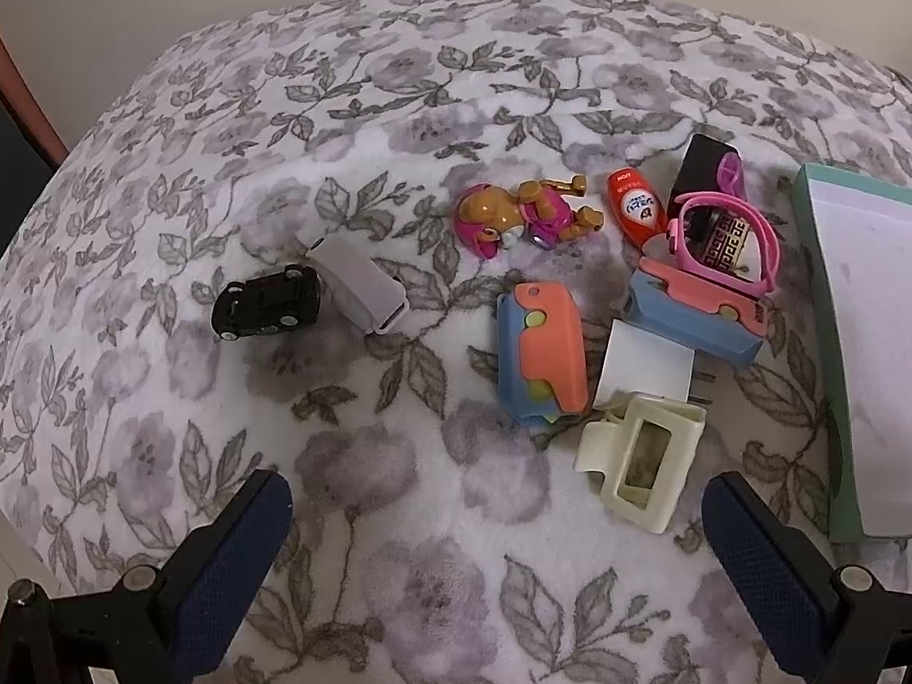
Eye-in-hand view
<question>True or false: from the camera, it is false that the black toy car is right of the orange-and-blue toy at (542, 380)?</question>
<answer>true</answer>
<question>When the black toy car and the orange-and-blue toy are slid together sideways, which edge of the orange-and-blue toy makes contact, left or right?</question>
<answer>left</answer>
